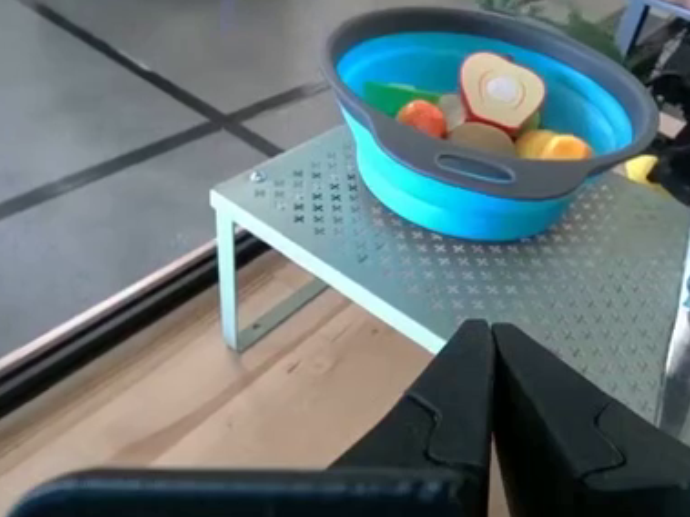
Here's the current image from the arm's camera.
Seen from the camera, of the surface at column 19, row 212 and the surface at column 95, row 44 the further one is the surface at column 95, row 44.
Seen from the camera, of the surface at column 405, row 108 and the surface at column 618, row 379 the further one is the surface at column 405, row 108.
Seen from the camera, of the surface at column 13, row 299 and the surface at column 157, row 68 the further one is the surface at column 157, row 68.
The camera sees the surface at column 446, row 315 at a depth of 0.30 meters.
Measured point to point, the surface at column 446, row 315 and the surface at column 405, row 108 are 0.13 meters apart.
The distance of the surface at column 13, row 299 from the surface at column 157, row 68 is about 1.34 meters.
